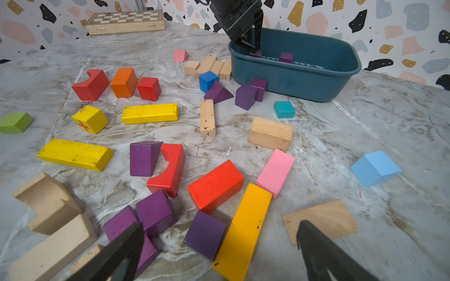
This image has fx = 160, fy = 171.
Input: What's the purple cube located at (205, 233)'s width?
(1) 2.6 inches
(2) 1.2 inches
(3) 0.6 inches
(4) 5.7 inches
Output: (2) 1.2 inches
Input: For the long yellow bar located at (232, 261) and the light blue cube located at (374, 169), which is farther from the camera?
(1) the long yellow bar
(2) the light blue cube
Output: (2) the light blue cube
